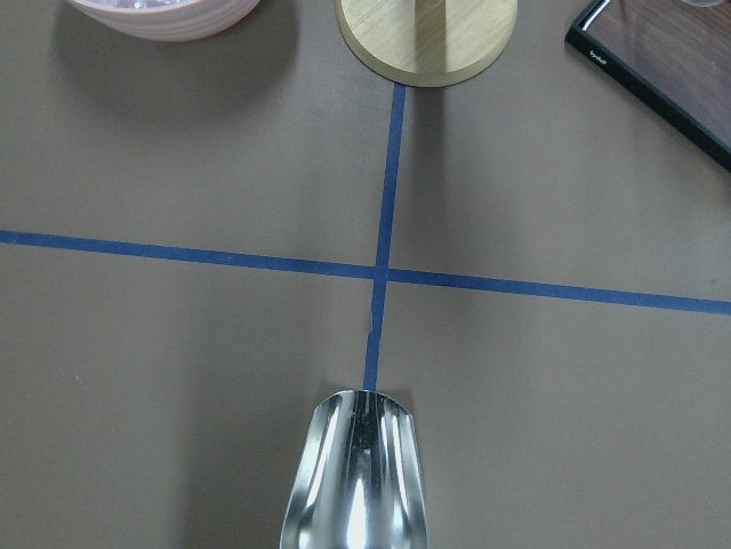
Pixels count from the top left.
The depth of the spot at (63, 217) is 0.41 m.
The direct distance between the spot at (30, 124) and the spot at (38, 511) works out to 0.30 m.
Relative to the camera, the spot at (162, 263) sits at a depth of 0.41 m.
The distance from the camera to the spot at (64, 376) is 0.40 m.
The actual distance between the spot at (64, 376) and the spot at (63, 217) is close to 0.12 m.
Seen from the camera, the spot at (560, 427) lies at a depth of 0.40 m.
Along the camera's viewing axis, the spot at (38, 511) is 0.38 m out.
Taking depth into account, the spot at (162, 263) and the spot at (560, 427) are 0.33 m apart.
